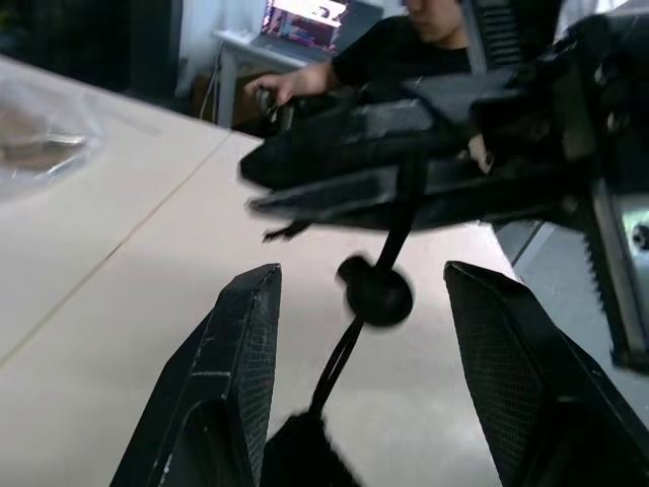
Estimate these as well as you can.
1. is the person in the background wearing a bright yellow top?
no, it's black
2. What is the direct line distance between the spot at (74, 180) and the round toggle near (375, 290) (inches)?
14.9
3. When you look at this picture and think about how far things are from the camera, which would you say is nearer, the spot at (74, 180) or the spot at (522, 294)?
spot at (522, 294)
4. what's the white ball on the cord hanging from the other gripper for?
the ball on the cord is actually black, and it looks like a cord toggle.
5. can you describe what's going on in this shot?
a black gripper reaches over a pale tabletop toward a dark pouch-like thing, while another black gripper holds its cord. a person sits at the far side of the table with a laptop on a desk behind them, and there's a clear plastic bag off to the left.
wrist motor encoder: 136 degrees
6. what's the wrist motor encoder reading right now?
136 degrees
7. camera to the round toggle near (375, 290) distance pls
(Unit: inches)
4.1
